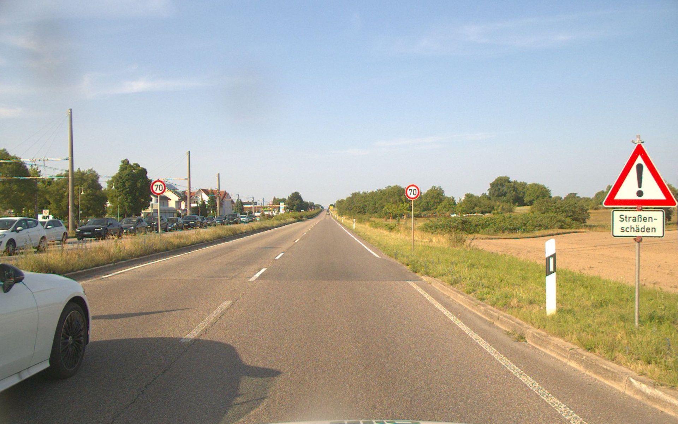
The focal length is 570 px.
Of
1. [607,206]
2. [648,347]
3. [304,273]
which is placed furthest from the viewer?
[304,273]

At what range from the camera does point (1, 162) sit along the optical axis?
6674 cm

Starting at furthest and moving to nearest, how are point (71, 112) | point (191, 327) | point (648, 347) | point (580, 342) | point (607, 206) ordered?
point (71, 112), point (191, 327), point (607, 206), point (580, 342), point (648, 347)

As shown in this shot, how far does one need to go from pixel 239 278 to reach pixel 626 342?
918cm

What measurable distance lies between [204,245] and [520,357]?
21884 millimetres

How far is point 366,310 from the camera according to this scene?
9.28 m

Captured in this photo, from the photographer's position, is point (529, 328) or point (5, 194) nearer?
point (529, 328)

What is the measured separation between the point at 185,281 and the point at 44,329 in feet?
27.2

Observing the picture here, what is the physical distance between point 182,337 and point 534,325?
14.5 ft

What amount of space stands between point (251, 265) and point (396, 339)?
423 inches

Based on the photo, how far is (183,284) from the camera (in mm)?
12422

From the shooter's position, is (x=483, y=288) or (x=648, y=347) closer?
(x=648, y=347)

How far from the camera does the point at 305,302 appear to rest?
392 inches

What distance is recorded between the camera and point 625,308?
8.53 metres

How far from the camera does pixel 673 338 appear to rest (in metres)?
6.12

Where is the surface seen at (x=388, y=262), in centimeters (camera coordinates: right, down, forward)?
(143, 167, 1853)

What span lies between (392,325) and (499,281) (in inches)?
164

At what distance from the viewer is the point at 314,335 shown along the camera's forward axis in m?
7.34

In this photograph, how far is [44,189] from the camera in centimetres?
7867

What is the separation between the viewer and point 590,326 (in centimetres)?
671

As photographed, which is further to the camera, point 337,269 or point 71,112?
point 71,112

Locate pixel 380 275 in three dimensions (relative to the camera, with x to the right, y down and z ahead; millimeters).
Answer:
(918, 1634, 14744)

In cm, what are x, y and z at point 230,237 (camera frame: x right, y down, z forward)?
(-683, 164, 3419)
